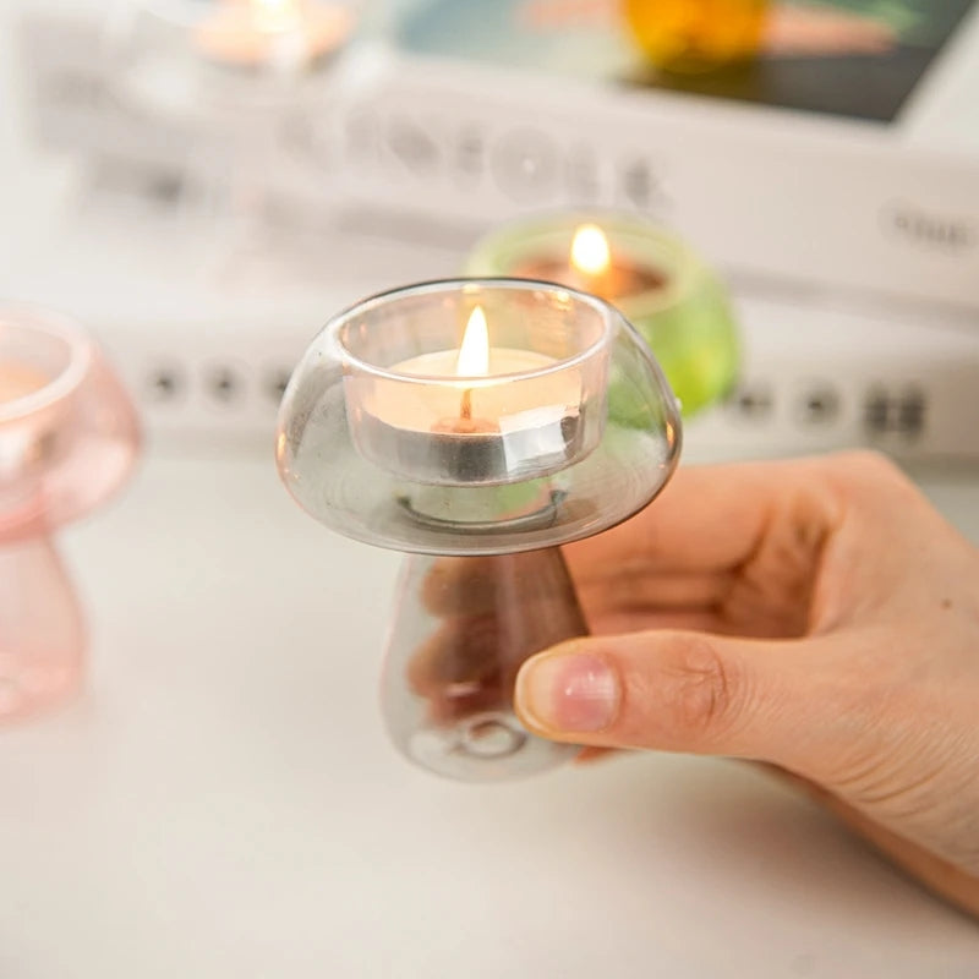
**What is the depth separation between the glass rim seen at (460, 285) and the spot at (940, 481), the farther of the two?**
6.4 inches

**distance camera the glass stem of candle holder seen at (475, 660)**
17.5 inches

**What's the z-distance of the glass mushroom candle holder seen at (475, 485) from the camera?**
15.4 inches

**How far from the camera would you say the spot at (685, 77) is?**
24.2 inches

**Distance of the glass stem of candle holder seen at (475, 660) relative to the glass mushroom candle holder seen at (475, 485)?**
2.4 inches

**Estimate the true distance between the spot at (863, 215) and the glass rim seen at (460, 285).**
7.4 inches

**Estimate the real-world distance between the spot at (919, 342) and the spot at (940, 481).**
1.3 inches

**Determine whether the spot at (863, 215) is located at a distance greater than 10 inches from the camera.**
Yep

